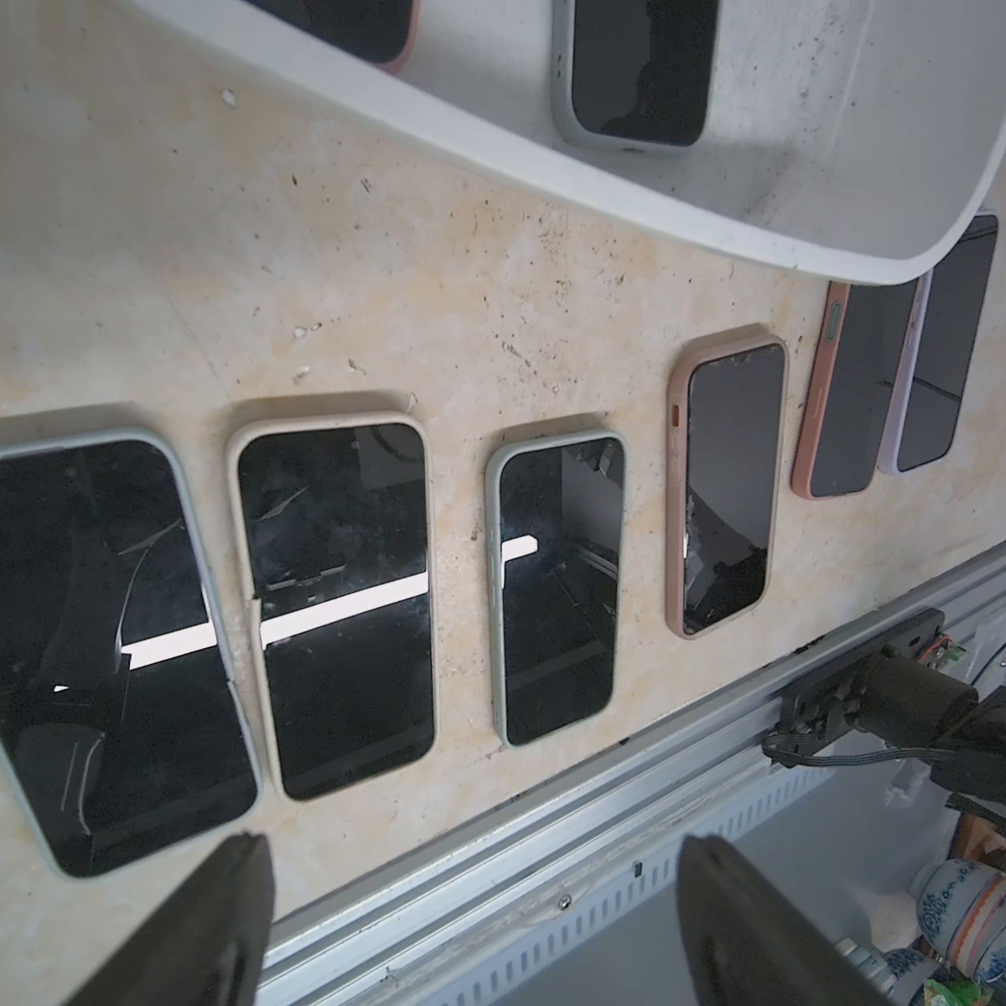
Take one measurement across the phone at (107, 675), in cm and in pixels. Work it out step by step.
Real size ≈ 14.6 cm
Edge pixels: (16, 447), (174, 842)
Size in the image = √((174 − 16)² + (842 − 447)²) = 425 px
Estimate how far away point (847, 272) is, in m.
0.195
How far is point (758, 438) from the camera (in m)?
0.306
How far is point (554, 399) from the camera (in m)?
0.251
